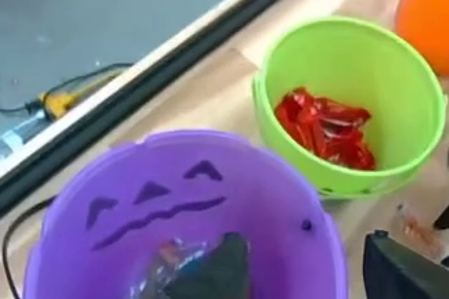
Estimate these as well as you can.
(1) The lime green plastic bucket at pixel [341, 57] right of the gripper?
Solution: yes
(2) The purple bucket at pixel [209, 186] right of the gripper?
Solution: no
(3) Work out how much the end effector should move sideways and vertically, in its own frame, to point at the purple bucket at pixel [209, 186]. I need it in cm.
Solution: 5.3 cm to the left, then 6.5 cm down
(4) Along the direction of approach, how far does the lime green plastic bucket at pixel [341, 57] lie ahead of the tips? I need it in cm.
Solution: roughly 31.7 cm
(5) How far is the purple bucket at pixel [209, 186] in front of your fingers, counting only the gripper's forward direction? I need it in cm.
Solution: roughly 21.1 cm
